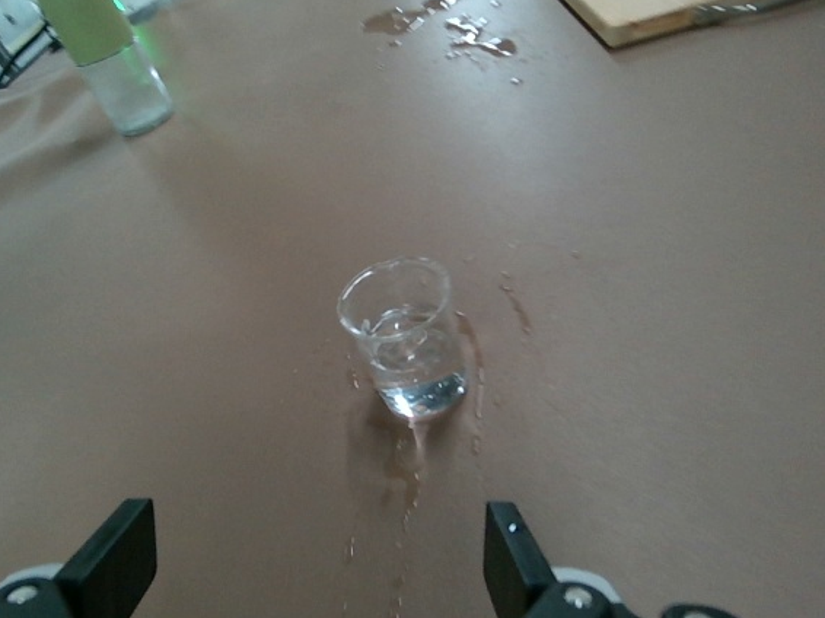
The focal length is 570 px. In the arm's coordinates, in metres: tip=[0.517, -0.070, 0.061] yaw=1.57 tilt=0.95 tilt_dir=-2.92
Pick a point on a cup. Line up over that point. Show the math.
Cup: pixel (395, 305)
Going straight down, the gripper lands at: (387, 593)
Gap right in the picture ~ 0.012 m
Gap up in the picture ~ 0.147 m
Picture right, in the arm's axes = (cos(yaw), sin(yaw)) = (cos(1.57), sin(1.57)) = (0.001, 1.000)
Picture up, in the arm's axes = (-sin(yaw), cos(yaw)) = (-1.000, 0.001)
Move = gap right * picture right + gap up * picture up = 0.012 * (0.001, 1.000) + 0.147 * (-1.000, 0.001) = (-0.147, 0.012) m
New position = tip + move = (0.517, -0.070) + (-0.147, 0.012) = (0.370, -0.058) m
Distance to move = sqrt((-0.147)**2 + 0.012**2) = 0.147 m
Lined up already (within 0.02 m)? 0.147 >= 0.02, so no
